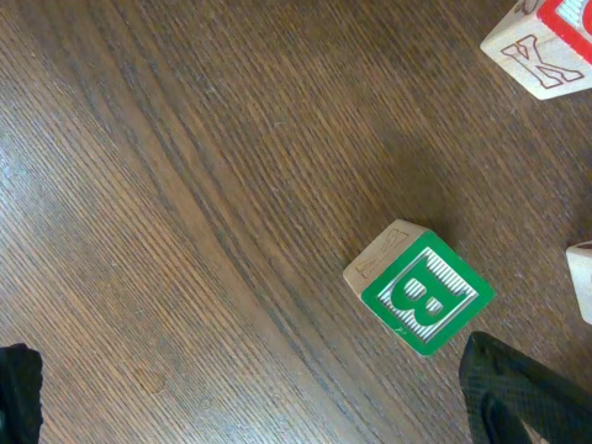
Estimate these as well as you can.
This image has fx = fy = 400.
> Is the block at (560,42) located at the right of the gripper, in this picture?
Yep.
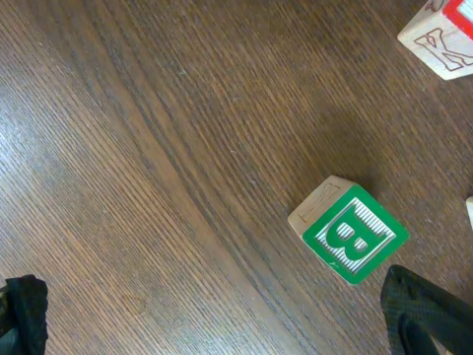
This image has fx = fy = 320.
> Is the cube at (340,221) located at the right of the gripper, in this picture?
Yep.
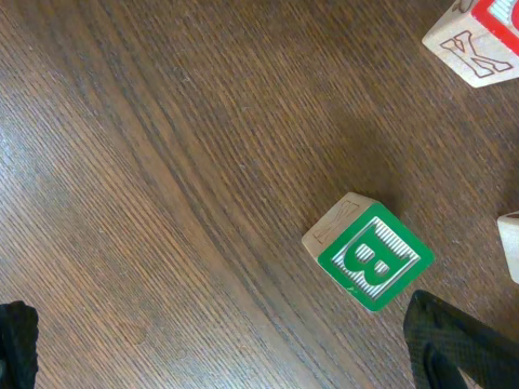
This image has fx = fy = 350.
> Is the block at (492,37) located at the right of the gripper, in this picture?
Yep.
